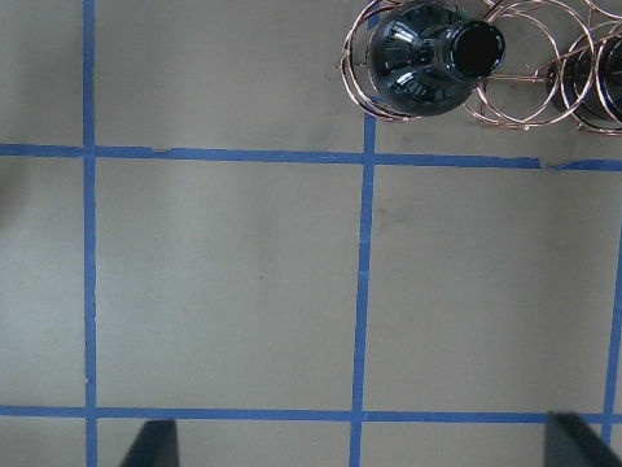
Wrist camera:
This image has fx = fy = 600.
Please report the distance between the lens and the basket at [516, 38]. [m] I'd say 0.506 metres.
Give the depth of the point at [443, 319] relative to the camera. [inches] Somewhere near 21.7 inches.
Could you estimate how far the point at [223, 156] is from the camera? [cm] Roughly 52.2 centimetres from the viewpoint.
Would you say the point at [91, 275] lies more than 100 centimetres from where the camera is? No
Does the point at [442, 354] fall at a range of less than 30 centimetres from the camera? No
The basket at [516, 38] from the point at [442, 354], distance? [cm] approx 28.9 centimetres
